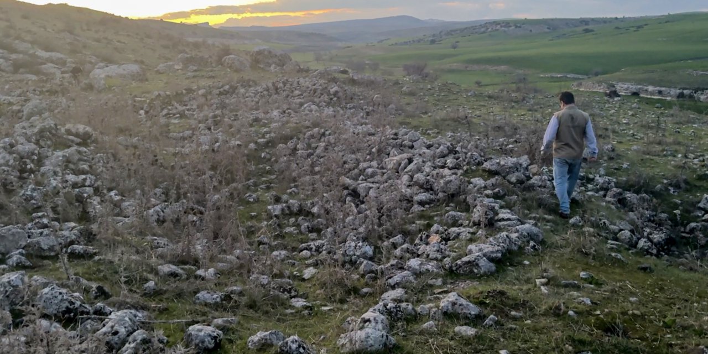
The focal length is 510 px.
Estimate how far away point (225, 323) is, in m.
4.711
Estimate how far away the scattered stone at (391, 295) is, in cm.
532.0
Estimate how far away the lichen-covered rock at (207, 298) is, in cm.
527.7
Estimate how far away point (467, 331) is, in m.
4.551
